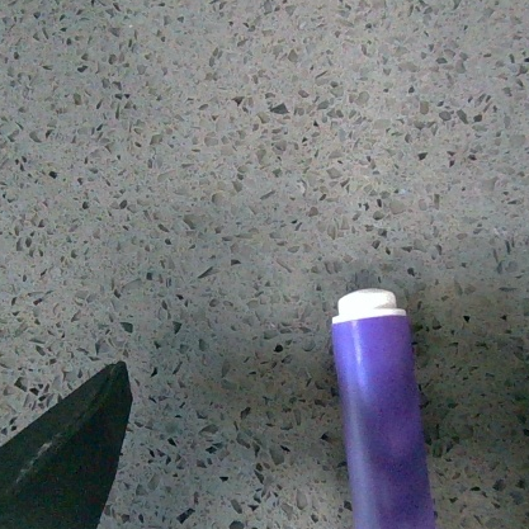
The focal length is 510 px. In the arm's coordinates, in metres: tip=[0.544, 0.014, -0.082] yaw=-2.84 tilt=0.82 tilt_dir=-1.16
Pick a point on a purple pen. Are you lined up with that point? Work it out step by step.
Purple pen: pixel (383, 449)
Where the gripper would land, going straight down: (325, 385)
Offset right in the picture ≈ 0.011 m
Offset up in the picture ≈ -0.012 m
Picture right, in the arm's axes = (cos(yaw), sin(yaw)) = (cos(-2.84), sin(-2.84)) = (-0.955, -0.297)
Picture up, in the arm's axes = (-sin(yaw), cos(yaw)) = (0.297, -0.955)
Move = offset right × picture right + offset up × picture up = 0.011 × (-0.955, -0.297) + (-0.012) × (0.297, -0.955) = (-0.014, 0.008) m
Goal = tip + move = (0.544, 0.014) + (-0.014, 0.008) = (0.530, 0.022) m
Length of the move = √((-0.014)² + 0.008²) = 0.016 m
Lined up (within 0.02 m)? 0.016 < 0.02, so yes
